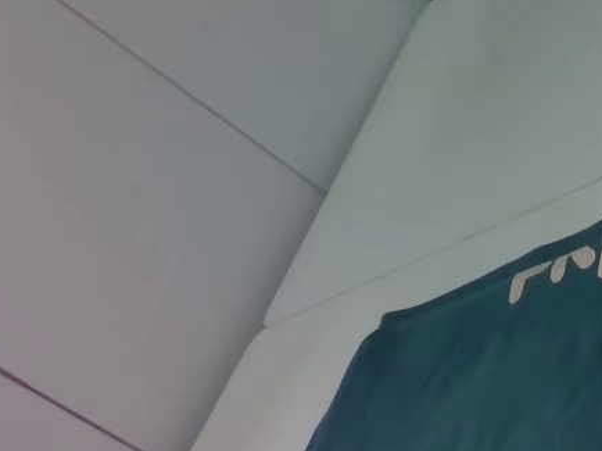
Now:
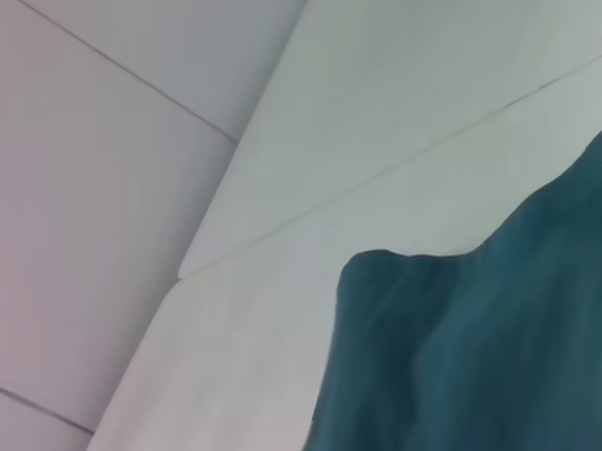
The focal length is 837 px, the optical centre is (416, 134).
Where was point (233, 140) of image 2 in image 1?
[322, 192]
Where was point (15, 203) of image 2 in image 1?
[118, 245]
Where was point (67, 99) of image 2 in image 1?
[170, 147]
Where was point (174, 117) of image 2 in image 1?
[266, 167]
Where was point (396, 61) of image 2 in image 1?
[485, 125]
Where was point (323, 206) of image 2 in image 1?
[411, 265]
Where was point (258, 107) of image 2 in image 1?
[346, 160]
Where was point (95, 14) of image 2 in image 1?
[199, 68]
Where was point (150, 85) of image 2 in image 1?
[246, 136]
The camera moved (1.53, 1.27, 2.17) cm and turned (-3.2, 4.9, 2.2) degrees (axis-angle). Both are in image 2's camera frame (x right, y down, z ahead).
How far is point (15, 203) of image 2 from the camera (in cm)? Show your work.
In image 1: (118, 245)
Lens distortion: too large to triangulate
Depth ≈ 90.3 cm
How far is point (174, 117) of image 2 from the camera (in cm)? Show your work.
In image 1: (266, 167)
Lens distortion: small
With the camera's turn undone = (266, 167) rotated by (3.2, -4.9, -2.2) degrees = (191, 128)
Shift in x = 191 - 174 = 17 px
Pixels from centre = 191 - 416 = -225 px
Depth = (focal length · move right - pixels from centre · move ahead) / shift = (837 · 1.53 - (-225) · 2.17) / 17 = (1280.61 - (-488.25)) / 17 = 1768.86 / 17 = 104.1 cm
